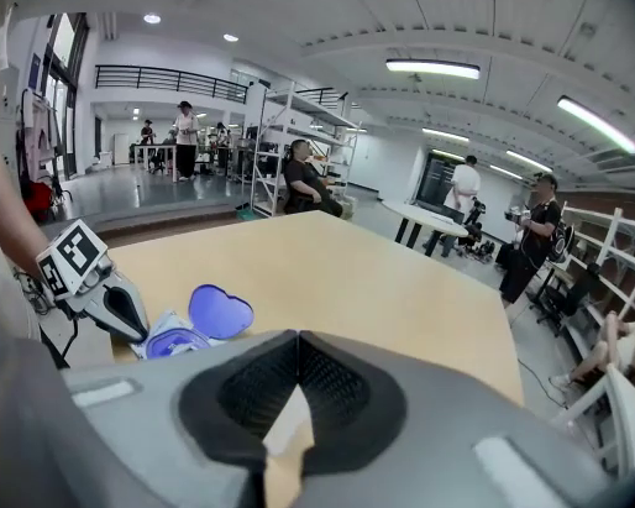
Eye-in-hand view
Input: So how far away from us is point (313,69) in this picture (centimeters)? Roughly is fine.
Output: ~253 cm
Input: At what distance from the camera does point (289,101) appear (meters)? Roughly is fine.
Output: ~1.97 m
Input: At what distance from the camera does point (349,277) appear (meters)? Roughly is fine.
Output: ~0.55 m
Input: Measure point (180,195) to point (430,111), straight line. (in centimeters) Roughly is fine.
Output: ~590 cm
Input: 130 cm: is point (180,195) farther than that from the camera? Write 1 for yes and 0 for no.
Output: 1
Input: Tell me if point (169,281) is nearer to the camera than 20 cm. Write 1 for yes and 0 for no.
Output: 0
